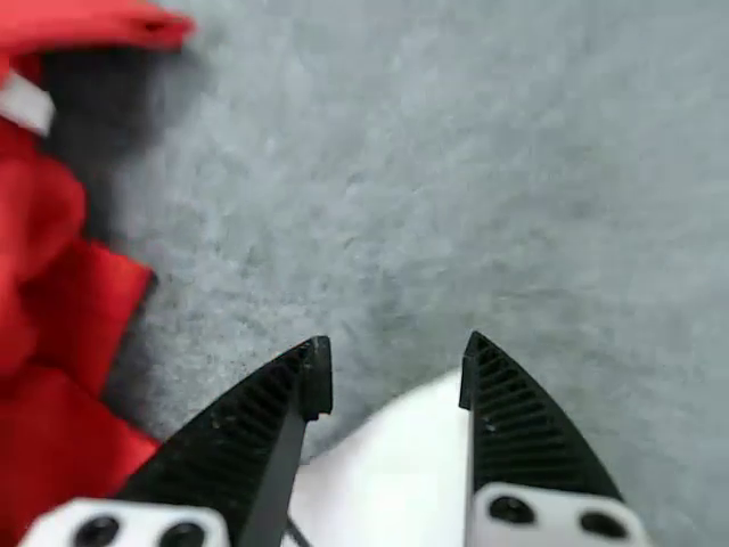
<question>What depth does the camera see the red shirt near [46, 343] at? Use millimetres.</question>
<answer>I'd estimate 153 millimetres.</answer>
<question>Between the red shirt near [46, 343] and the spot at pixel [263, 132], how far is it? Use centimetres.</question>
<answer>I'd say 9.2 centimetres.</answer>
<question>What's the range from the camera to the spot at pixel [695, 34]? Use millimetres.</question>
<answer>I'd estimate 184 millimetres.</answer>
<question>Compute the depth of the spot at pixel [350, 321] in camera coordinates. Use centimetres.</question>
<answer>15.9 centimetres, roughly.</answer>
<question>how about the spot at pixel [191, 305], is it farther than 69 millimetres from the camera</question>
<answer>yes</answer>
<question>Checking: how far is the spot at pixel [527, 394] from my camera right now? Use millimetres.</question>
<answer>Close to 105 millimetres.</answer>
